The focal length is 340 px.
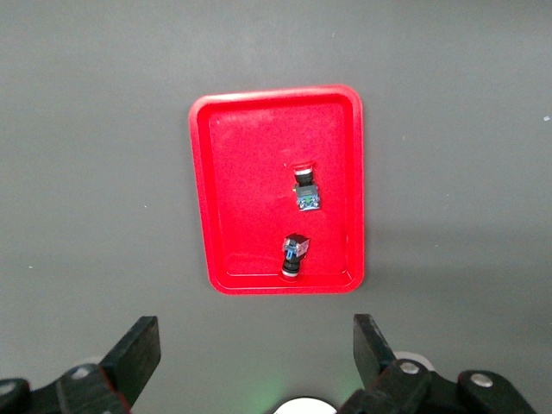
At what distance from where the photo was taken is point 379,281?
581mm

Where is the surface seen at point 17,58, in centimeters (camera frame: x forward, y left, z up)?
(55.0, 43.2, 25.2)

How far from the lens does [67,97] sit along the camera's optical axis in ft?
1.828

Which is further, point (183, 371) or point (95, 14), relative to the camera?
point (183, 371)

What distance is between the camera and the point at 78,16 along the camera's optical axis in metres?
0.525

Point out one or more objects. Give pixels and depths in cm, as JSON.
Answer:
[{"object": "red tray", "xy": [251, 172], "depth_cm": 55.8}]

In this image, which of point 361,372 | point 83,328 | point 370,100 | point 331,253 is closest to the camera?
point 361,372

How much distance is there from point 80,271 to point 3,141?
26.6cm

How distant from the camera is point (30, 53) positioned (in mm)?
546

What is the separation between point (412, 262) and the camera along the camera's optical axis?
56.7cm

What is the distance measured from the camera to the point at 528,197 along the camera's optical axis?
52.4 centimetres

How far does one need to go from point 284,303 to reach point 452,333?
304mm

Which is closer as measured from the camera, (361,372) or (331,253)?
(361,372)

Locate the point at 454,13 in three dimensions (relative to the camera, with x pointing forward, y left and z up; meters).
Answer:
(0.475, -0.253, 0.283)

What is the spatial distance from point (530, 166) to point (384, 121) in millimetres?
237

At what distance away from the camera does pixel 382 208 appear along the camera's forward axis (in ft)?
1.806

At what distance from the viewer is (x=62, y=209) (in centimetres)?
60.7

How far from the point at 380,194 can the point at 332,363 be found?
0.332m
